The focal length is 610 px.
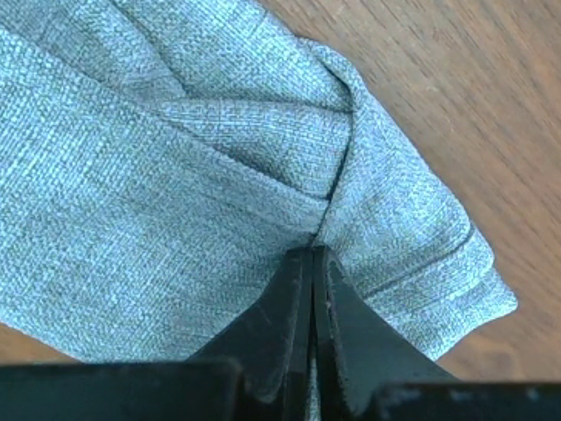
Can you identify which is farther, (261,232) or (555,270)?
(555,270)

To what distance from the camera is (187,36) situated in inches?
4.86

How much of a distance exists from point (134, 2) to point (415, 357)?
8.5cm

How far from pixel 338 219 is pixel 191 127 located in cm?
4.0

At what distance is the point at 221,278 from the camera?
0.459 feet

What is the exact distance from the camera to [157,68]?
124mm

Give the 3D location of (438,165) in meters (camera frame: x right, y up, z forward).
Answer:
(0.041, 0.012, 0.155)

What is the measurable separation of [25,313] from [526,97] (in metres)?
0.13

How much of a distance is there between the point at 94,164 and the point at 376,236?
0.215 feet

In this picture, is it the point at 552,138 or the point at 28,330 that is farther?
the point at 552,138

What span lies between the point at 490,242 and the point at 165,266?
90mm

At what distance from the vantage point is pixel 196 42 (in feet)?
0.41

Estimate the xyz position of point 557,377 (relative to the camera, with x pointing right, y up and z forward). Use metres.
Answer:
(0.016, -0.009, 0.033)

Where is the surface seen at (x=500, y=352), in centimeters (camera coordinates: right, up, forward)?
(6.8, -4.4, 18.6)

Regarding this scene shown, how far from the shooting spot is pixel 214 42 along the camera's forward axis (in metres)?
0.12

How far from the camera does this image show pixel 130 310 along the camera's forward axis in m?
0.14

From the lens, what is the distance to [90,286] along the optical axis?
13.4 centimetres

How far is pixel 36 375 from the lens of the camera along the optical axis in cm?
3.5

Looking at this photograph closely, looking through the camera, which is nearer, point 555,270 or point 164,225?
point 164,225

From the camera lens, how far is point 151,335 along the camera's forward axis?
141 millimetres
